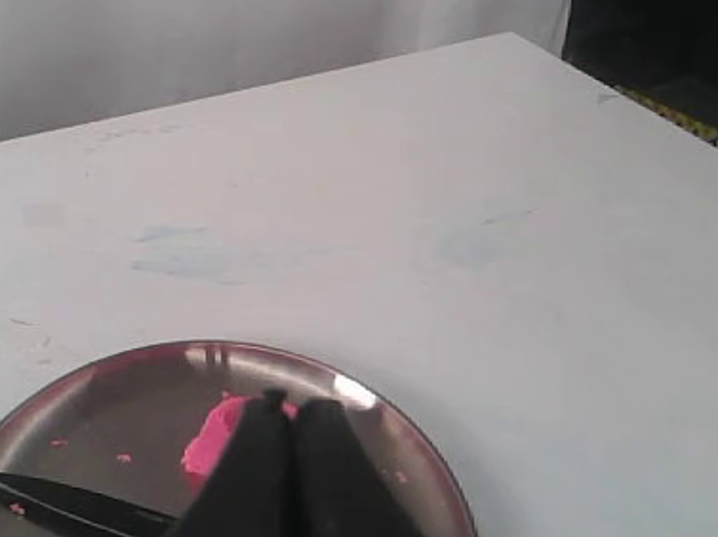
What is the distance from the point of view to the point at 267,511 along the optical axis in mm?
89

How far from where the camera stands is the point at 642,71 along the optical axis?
2965mm

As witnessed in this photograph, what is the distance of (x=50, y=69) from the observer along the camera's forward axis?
2.675ft

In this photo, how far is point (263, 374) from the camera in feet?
1.853

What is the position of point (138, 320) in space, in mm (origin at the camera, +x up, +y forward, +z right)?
(-34, 598, -143)

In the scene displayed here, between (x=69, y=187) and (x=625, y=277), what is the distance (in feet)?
1.406

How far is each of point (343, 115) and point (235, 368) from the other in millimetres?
373

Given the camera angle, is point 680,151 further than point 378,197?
Yes

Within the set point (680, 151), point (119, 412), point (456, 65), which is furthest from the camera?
point (456, 65)

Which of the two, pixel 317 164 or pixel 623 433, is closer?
pixel 623 433

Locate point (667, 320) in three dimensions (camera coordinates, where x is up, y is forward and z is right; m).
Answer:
(-0.036, 0.687, 0.216)

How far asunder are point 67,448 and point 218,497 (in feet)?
1.461

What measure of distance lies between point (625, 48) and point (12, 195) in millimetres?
2631

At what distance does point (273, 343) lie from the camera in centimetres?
60.1

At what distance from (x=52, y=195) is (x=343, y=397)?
0.298m

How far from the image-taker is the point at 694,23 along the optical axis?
282.8cm

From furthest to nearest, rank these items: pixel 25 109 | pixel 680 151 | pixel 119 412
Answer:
pixel 680 151 → pixel 25 109 → pixel 119 412

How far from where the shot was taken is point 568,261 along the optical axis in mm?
728

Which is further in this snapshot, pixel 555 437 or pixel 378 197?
pixel 378 197

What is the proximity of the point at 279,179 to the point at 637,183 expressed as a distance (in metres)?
0.319

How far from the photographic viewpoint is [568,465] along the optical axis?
556mm

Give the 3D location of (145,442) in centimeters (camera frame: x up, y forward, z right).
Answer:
(-9.6, 51.7, -11.8)

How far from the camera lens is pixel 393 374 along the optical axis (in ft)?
1.952
